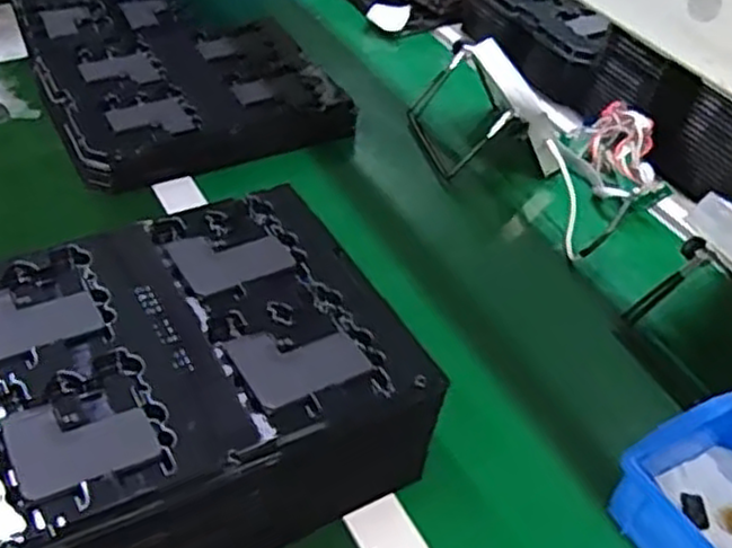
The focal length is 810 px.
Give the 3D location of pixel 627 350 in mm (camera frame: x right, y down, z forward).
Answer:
(226, 66, 730)

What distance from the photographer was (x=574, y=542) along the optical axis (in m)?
0.593

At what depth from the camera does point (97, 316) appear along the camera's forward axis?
0.502 m

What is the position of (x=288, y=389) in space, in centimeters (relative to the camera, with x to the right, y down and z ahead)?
(-4.7, 7.0, 48.8)

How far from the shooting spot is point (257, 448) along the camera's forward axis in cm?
45.1

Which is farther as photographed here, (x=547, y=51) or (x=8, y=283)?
(x=547, y=51)

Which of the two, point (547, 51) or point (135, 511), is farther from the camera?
point (547, 51)

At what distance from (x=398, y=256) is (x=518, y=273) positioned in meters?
0.122

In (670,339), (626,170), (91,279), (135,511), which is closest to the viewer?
(135,511)

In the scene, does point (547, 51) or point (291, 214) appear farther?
point (547, 51)

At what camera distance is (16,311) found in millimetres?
502

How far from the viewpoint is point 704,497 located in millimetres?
587

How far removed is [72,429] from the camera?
0.446 meters

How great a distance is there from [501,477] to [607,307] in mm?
229

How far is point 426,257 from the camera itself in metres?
0.780

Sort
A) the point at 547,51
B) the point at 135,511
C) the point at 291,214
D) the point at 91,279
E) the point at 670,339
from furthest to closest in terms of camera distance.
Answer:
the point at 547,51 → the point at 670,339 → the point at 291,214 → the point at 91,279 → the point at 135,511

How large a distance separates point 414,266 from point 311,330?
248 millimetres

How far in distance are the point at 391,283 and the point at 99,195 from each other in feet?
0.980

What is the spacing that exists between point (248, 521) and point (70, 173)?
0.412 metres

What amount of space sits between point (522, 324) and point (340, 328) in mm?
277

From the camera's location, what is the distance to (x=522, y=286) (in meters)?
0.782

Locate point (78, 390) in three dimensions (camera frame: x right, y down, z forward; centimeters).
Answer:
(-17.0, 6.9, 46.8)

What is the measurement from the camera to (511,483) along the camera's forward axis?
60.6 centimetres
